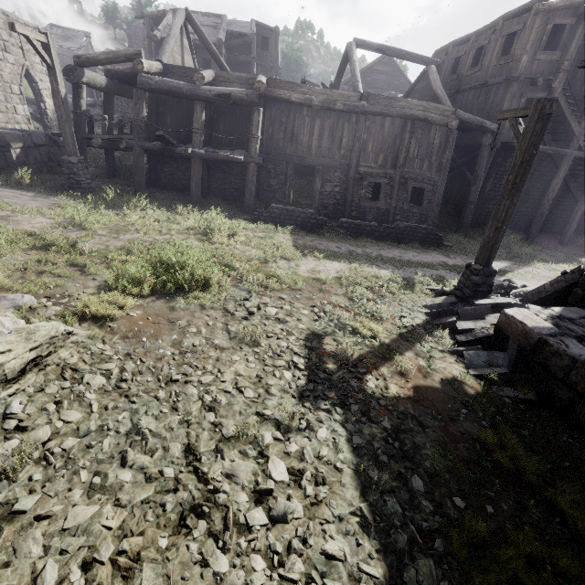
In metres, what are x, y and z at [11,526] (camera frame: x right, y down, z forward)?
(-2.32, 1.94, 2.42)

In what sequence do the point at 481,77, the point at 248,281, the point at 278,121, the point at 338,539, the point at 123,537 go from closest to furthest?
the point at 123,537, the point at 338,539, the point at 248,281, the point at 278,121, the point at 481,77

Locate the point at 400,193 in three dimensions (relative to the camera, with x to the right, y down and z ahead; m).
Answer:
(5.78, -5.29, 15.60)

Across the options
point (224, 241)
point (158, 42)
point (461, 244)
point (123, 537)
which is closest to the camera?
point (123, 537)

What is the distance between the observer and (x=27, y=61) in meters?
16.3

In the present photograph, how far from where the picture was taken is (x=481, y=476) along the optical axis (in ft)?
11.5

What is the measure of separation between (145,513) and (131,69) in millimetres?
16622

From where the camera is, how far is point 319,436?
3635 millimetres

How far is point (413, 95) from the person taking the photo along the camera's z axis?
1833 centimetres

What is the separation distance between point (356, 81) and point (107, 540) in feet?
58.5

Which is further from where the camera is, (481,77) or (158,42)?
(158,42)

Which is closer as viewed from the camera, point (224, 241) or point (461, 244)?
point (224, 241)

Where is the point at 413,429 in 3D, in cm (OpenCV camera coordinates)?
(166, 188, 402)

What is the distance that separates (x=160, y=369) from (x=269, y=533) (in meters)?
2.47

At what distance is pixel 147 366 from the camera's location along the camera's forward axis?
13.4 feet

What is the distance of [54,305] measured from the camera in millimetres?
4957

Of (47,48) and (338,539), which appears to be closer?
(338,539)

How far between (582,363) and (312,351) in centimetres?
415

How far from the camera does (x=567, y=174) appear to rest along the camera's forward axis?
1841 cm

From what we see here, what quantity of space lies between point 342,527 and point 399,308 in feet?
17.3

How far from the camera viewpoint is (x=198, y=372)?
165 inches

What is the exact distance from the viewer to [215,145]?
14.0 m

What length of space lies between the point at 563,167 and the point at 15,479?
23.7 metres
